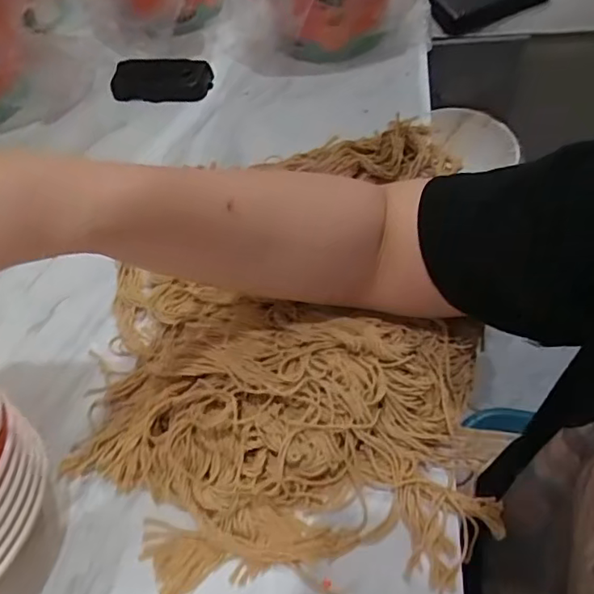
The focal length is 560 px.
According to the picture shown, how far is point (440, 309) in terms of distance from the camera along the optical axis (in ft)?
1.231

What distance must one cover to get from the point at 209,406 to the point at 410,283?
0.152m

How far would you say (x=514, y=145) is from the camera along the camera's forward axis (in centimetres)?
73.0

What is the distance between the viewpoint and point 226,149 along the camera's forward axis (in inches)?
23.01

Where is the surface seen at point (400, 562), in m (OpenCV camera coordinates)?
(0.061, 0.157, 0.336)

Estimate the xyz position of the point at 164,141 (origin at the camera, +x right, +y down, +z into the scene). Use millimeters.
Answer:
(-141, -165, 587)

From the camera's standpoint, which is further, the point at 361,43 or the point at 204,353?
the point at 361,43

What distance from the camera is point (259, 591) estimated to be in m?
0.337

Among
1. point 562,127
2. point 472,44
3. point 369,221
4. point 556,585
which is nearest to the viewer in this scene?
point 369,221

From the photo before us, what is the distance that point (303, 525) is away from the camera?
13.87 inches

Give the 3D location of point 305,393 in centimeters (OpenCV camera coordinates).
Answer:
(0.6, 6.1, 35.5)

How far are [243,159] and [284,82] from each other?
91 millimetres

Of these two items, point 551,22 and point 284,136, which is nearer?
point 284,136

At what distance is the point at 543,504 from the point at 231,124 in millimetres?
445

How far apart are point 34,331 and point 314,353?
0.796 feet

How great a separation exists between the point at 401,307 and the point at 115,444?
210 mm

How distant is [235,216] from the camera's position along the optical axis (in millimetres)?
284

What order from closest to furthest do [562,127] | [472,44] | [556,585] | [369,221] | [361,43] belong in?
1. [369,221]
2. [556,585]
3. [361,43]
4. [472,44]
5. [562,127]

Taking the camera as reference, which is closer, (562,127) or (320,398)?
(320,398)

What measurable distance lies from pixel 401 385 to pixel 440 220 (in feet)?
0.363

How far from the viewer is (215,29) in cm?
62.8

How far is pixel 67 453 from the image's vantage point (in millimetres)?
392

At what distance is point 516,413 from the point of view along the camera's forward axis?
67.7 cm
